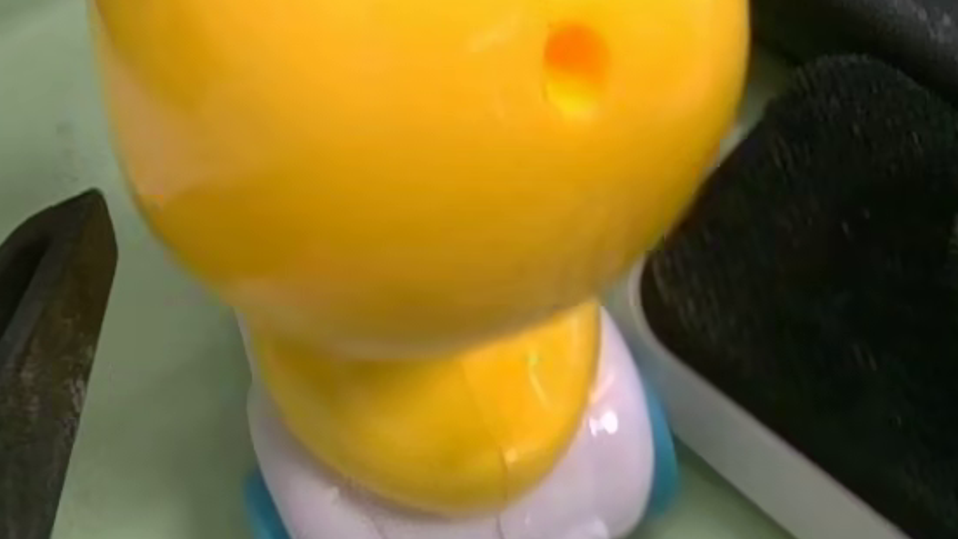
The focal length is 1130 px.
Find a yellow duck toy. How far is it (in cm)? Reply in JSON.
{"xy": [421, 14], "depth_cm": 6.8}
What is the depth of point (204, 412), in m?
0.174
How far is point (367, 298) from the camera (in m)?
0.078
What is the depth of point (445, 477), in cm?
12.0
